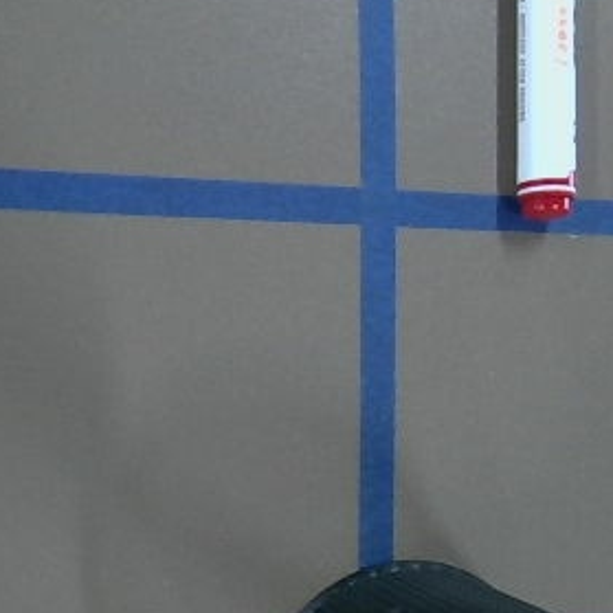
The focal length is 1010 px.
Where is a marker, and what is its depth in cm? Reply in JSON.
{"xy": [535, 143], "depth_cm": 27.2}
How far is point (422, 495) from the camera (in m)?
0.278
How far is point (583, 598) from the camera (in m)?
0.290
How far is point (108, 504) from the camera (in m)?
0.257
